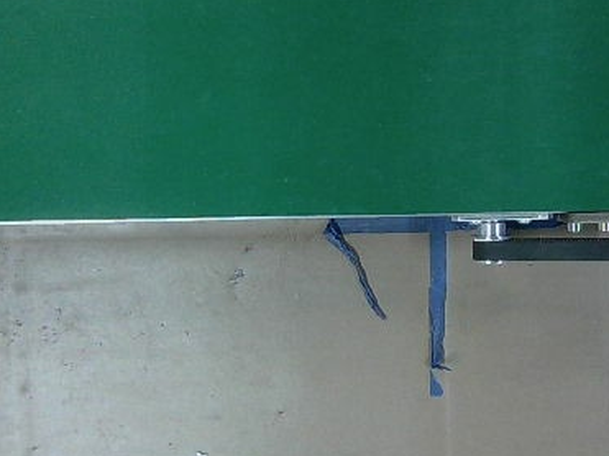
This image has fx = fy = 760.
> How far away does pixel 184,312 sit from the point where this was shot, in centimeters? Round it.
46 cm
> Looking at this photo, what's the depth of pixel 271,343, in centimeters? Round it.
45 cm
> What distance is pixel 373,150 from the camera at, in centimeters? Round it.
37 cm
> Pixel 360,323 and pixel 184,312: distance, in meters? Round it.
0.10 m
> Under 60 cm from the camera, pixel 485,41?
yes
